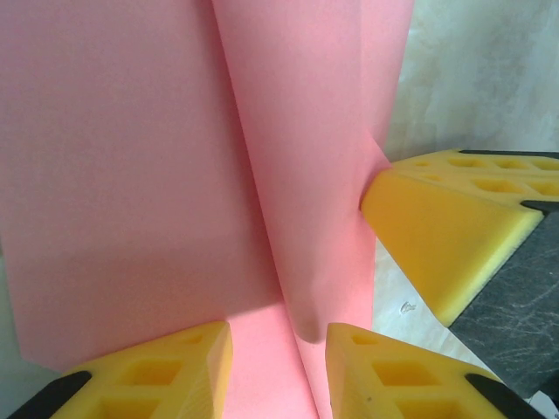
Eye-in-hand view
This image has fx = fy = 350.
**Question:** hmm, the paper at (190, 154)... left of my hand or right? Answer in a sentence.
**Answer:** To center on the paper at (190, 154), the arm must translate left.

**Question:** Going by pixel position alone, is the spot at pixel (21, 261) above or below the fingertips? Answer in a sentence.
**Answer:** The spot at pixel (21, 261) appears above the fingertips in the image.

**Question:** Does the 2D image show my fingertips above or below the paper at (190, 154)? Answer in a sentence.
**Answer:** In the 2D image, the fingertips are below the paper at (190, 154).

